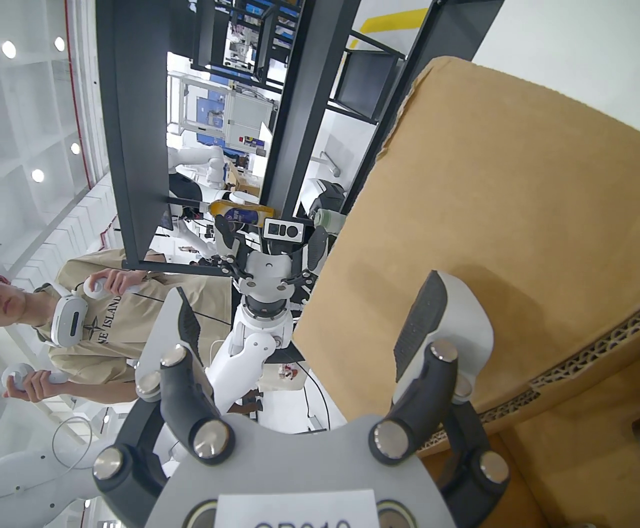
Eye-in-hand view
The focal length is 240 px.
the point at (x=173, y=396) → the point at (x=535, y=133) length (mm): 147
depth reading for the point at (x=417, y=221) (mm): 120
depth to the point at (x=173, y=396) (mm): 66
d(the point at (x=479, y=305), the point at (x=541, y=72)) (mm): 316
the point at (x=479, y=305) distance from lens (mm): 78
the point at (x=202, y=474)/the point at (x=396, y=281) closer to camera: point at (x=202, y=474)
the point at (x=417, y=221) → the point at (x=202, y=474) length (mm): 123
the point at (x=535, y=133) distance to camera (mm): 80
